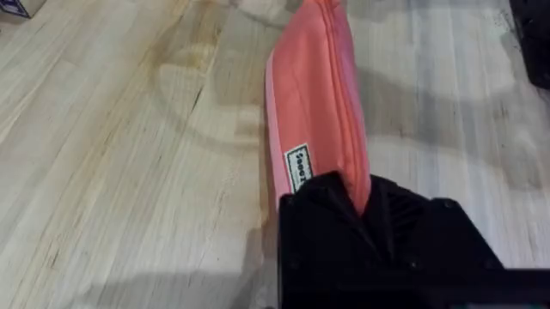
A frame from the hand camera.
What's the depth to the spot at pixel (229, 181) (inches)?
I'd say 10.8 inches.
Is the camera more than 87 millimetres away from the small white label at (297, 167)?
yes
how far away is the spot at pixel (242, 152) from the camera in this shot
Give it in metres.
The camera is 0.289 metres from the spot at pixel (242, 152).
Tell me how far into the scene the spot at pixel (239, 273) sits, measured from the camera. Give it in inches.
Depth: 9.6 inches.
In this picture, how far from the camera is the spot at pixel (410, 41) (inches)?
About 15.4 inches from the camera.
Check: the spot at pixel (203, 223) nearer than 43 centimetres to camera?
yes
